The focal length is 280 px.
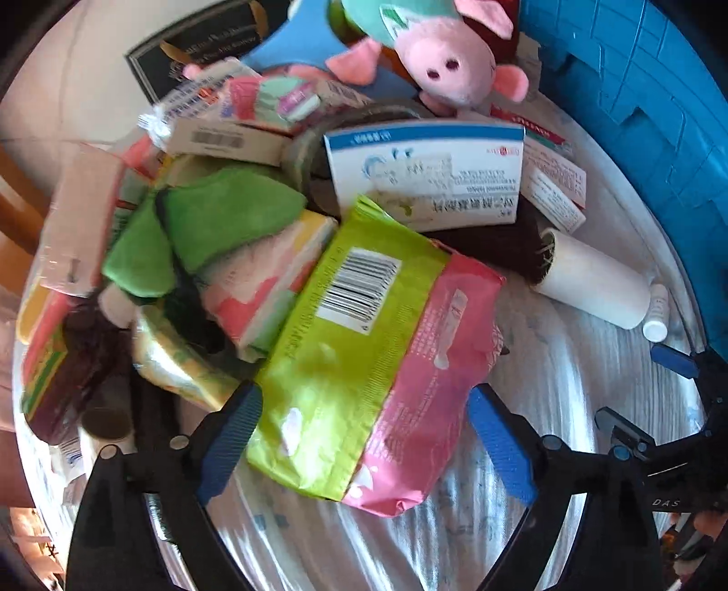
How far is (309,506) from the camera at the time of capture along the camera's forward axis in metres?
0.132

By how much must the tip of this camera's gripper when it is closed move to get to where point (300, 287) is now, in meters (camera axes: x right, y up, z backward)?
(-0.030, 0.045, -0.001)

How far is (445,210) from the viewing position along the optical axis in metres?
0.148

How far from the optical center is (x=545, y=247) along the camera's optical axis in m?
0.155

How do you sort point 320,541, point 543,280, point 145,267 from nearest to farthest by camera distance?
1. point 145,267
2. point 320,541
3. point 543,280

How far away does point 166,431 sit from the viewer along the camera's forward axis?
0.134m

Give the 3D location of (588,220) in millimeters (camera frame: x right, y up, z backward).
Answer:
(204, 79, -182)

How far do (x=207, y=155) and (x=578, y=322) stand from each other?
0.894 ft

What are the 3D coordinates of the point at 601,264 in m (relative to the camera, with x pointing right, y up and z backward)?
(0.156, 0.028, -0.131)

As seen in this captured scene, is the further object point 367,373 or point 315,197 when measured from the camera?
point 315,197

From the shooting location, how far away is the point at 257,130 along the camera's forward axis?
140 millimetres

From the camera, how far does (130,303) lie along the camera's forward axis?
0.349 feet

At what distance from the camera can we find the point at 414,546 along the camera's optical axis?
0.387 ft

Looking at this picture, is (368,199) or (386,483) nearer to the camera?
(386,483)

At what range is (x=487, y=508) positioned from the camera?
0.405 feet

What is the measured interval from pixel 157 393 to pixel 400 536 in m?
0.176

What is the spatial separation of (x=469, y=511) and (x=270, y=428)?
4.89 inches

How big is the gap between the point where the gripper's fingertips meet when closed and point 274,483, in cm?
8.9

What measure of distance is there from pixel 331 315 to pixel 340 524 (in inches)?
4.85

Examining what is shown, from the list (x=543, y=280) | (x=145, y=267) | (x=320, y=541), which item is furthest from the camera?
(x=543, y=280)

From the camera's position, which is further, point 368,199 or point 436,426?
point 368,199

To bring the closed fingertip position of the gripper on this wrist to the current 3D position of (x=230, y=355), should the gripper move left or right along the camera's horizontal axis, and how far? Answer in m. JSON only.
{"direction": "left", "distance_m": 0.067}

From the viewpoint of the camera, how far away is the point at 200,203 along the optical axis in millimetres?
122

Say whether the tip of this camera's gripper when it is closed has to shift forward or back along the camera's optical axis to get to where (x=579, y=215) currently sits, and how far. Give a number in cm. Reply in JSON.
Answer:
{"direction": "forward", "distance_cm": 2.4}

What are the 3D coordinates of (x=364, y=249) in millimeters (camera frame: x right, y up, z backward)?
(1, 28, -130)

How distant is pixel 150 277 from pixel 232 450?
88 millimetres

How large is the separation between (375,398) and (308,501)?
3.50 inches
